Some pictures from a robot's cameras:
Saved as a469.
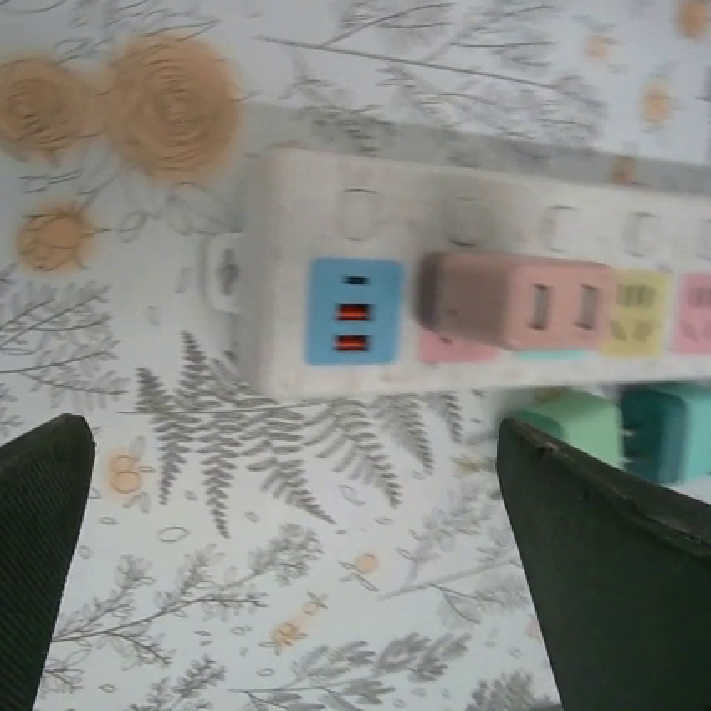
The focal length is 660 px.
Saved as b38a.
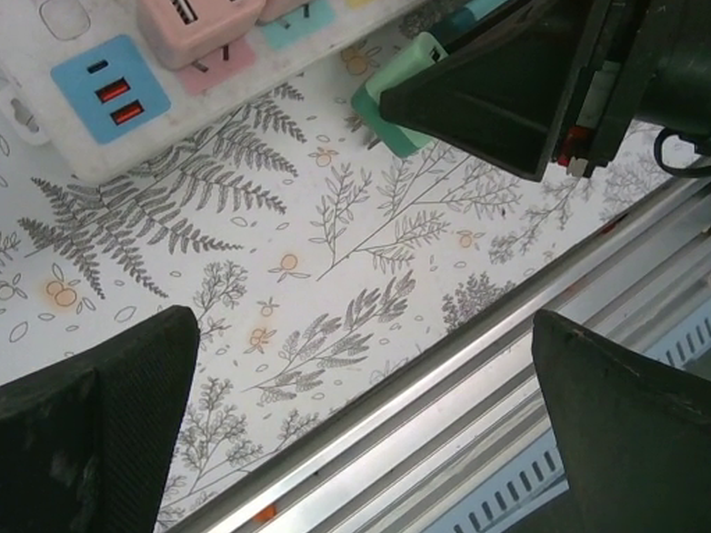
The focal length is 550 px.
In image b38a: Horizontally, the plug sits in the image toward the left.
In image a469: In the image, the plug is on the right.
